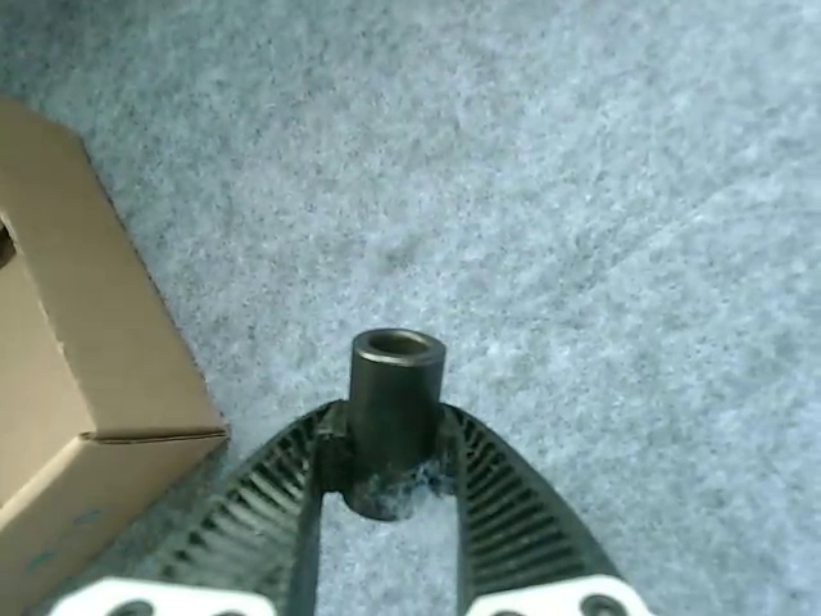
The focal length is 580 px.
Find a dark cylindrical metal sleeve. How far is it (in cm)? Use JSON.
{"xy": [398, 365], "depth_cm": 10.5}
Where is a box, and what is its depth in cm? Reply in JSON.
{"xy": [109, 416], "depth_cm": 14.7}
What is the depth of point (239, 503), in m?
0.091
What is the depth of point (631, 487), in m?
0.139
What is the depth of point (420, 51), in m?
0.179
